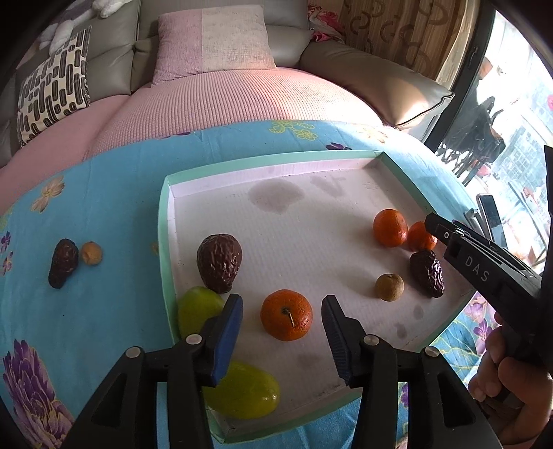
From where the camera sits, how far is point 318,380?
13.4 centimetres

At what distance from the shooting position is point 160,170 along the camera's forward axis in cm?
22.6

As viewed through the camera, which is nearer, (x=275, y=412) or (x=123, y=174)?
(x=275, y=412)

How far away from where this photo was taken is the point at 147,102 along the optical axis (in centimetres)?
34.7

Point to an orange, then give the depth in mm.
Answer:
(286, 314), 130 mm

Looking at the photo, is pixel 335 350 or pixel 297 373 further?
pixel 297 373

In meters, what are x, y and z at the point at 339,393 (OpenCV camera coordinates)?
(0.045, 0.115, 0.129)

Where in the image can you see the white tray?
(166, 242)

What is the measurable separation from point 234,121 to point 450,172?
0.48m

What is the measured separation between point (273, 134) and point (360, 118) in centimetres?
28.0

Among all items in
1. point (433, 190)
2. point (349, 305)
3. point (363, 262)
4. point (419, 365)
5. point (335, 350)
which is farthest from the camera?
point (433, 190)

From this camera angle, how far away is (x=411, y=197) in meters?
0.24

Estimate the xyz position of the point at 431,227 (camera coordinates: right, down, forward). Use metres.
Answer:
(0.133, -0.014, 0.152)

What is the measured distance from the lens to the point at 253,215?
0.21 metres

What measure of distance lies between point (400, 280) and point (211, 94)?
1.566 ft

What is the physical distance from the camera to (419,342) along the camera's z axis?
0.15 m

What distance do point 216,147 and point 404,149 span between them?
1.175 feet

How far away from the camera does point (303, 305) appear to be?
136 mm

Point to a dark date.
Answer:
[63,263]

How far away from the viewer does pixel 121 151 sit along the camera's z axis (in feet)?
0.78

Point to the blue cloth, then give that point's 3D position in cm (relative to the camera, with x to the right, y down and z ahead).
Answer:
(104,207), at (-21.0, -4.3, 18.6)
